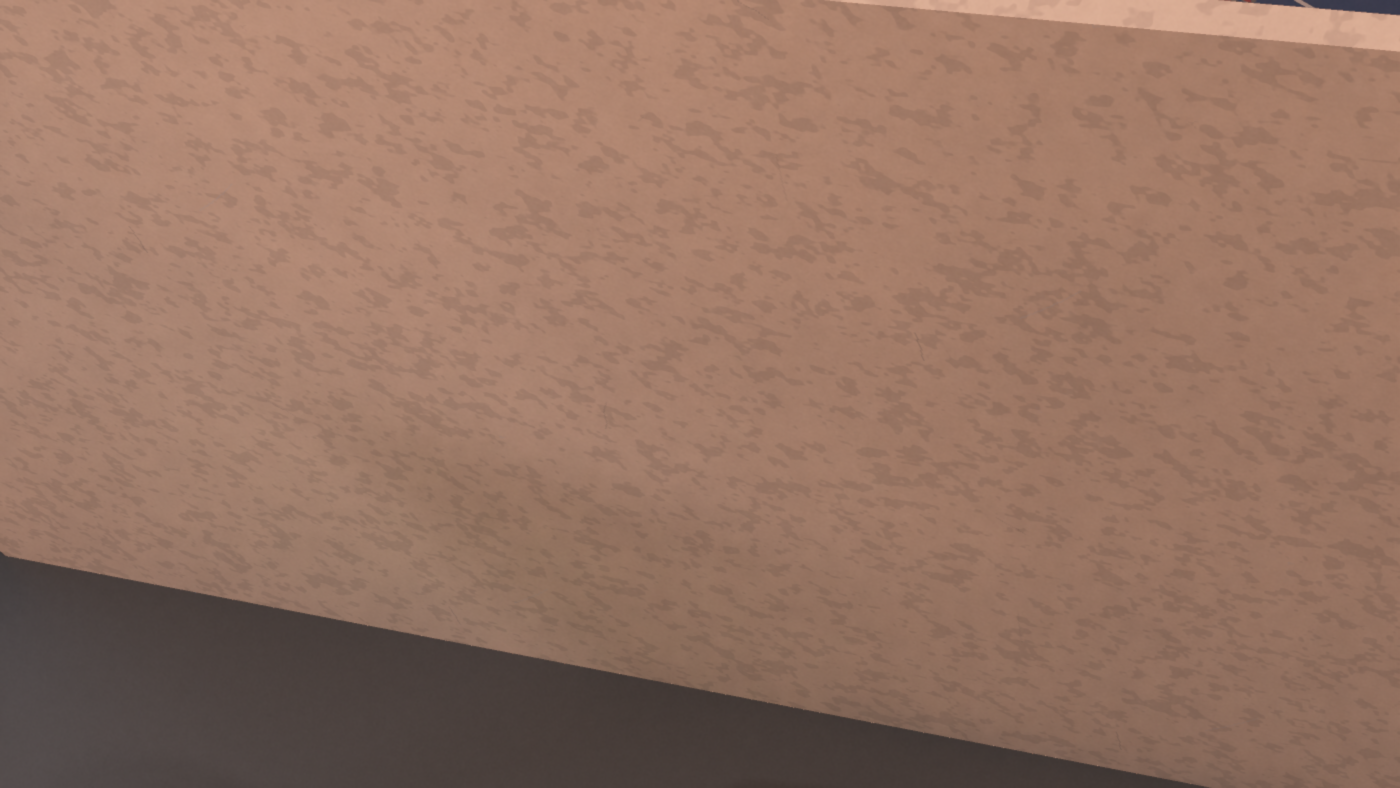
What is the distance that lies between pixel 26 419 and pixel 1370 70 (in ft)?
0.996

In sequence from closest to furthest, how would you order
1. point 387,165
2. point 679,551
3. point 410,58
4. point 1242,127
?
point 1242,127 → point 410,58 → point 387,165 → point 679,551

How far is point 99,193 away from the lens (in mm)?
480

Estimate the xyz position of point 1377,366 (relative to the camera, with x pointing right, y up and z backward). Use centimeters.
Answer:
(8.3, 0.3, -39.9)

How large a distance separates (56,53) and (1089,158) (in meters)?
0.150

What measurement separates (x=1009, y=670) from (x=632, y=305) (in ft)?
0.363

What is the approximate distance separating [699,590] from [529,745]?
0.214ft

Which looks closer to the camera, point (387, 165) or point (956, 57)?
point (956, 57)

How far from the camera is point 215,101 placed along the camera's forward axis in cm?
44.0

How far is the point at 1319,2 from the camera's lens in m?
0.391

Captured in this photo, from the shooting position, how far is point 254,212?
468 millimetres

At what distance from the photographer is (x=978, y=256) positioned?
0.408 m

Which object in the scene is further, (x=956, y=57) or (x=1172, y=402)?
(x=1172, y=402)

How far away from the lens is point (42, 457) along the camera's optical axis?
1.940 ft

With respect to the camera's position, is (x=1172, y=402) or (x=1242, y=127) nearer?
(x=1242, y=127)

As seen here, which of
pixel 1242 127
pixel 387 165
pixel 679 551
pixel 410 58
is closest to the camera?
pixel 1242 127

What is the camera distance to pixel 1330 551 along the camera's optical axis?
0.449 m

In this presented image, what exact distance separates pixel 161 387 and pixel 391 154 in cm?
11.9

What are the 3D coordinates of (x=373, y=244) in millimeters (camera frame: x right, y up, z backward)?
(-47, 21, -464)

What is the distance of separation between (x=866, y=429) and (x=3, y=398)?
0.595 feet

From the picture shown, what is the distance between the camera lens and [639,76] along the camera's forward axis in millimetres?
396

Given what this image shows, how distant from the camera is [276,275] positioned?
48.5 centimetres

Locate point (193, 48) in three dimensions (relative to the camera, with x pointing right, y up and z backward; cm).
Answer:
(-6.7, 4.6, -42.8)
